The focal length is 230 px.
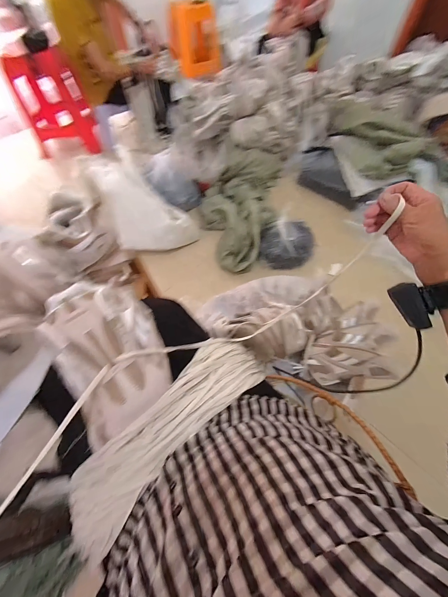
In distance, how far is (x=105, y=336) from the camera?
34.5 cm

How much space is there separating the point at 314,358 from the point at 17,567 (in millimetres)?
999

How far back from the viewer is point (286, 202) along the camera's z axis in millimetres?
1422

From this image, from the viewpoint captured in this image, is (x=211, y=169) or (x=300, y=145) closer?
(x=211, y=169)

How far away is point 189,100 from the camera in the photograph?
168.4 centimetres

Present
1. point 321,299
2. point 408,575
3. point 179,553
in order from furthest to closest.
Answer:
point 321,299 > point 179,553 > point 408,575

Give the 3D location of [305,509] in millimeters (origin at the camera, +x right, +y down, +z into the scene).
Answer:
(72, 188, 205)

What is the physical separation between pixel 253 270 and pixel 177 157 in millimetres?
681

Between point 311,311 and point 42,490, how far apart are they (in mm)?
998

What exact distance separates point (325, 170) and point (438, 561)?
61.47 inches

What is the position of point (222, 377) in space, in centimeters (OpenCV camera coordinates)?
(-0.2, 13.9, 40.6)

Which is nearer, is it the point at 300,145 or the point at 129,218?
the point at 129,218

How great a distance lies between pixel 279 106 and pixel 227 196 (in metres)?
0.516

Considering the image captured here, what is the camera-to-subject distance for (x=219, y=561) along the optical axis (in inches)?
8.13

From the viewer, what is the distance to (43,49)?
1.318 meters

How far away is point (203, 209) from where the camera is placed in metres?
1.311

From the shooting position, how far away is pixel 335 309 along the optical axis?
0.656 m

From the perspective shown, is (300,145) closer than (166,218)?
No

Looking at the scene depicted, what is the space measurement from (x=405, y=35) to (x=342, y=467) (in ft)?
9.309

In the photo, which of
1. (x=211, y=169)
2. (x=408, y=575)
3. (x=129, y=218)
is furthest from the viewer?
(x=211, y=169)

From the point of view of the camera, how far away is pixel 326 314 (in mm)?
653

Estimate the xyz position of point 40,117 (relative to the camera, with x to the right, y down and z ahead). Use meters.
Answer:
(-1.204, -1.192, 1.518)

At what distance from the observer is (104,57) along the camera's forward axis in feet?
4.209
